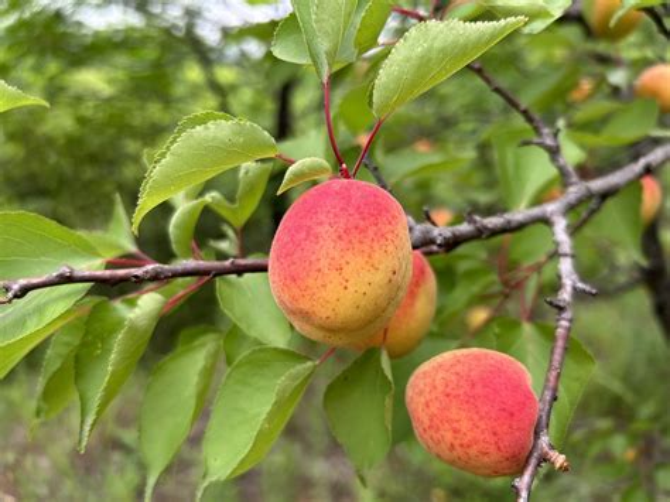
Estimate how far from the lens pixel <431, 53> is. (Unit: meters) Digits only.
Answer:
0.303
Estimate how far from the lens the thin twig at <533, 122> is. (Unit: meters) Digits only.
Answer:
0.437
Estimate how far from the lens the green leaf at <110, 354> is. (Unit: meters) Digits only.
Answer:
0.347
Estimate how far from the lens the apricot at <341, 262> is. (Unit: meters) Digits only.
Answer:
0.301
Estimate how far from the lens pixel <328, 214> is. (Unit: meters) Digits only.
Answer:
0.306
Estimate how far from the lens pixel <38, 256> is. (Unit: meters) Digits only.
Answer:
0.346
